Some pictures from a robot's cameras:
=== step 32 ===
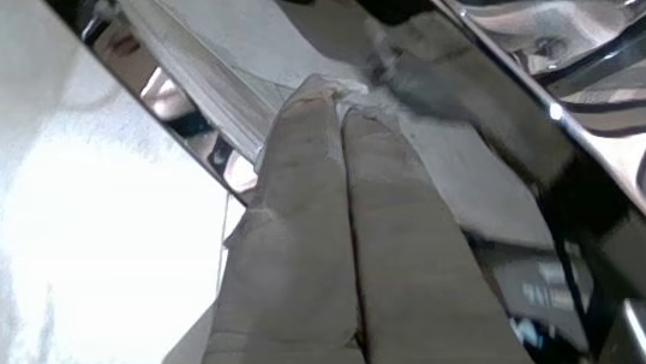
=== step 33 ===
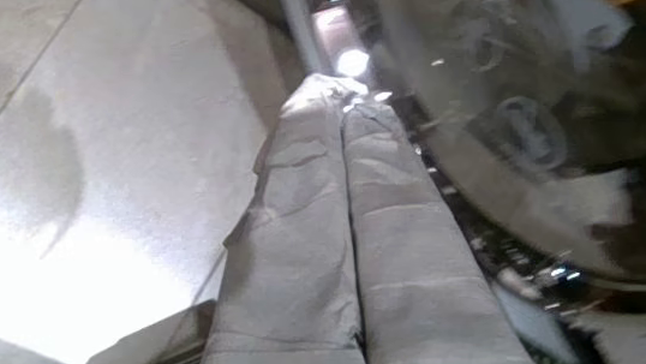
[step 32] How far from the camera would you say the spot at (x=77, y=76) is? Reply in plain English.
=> 1023 millimetres from the camera.
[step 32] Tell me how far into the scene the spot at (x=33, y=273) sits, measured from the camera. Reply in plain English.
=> Close to 1025 millimetres.
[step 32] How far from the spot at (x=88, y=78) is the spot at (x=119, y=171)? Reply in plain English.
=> They're about 129 millimetres apart.
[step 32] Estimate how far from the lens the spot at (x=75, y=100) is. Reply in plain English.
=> It's about 1025 millimetres away.
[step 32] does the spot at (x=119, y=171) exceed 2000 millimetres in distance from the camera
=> No
